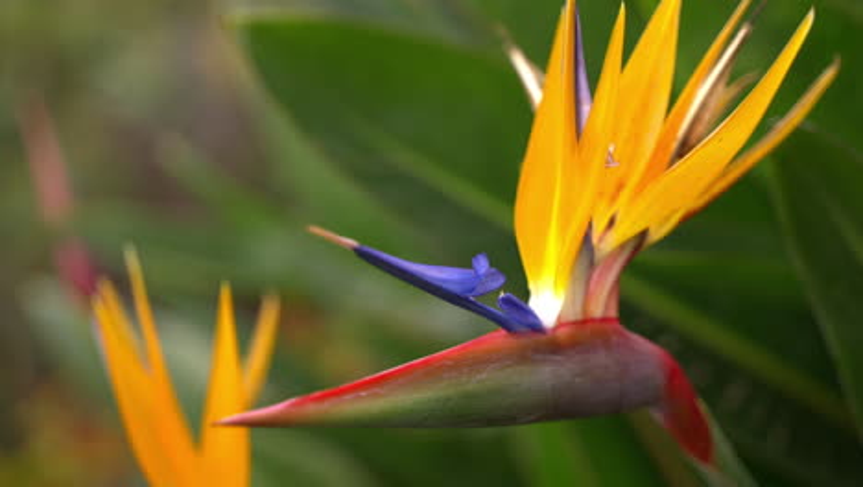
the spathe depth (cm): 59.5
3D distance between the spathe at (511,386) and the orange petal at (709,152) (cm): 10.9
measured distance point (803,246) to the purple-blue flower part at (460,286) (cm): 20.6
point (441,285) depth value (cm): 61.0
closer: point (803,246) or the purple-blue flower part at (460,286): purple-blue flower part at (460,286)
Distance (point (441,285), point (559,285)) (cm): 5.1
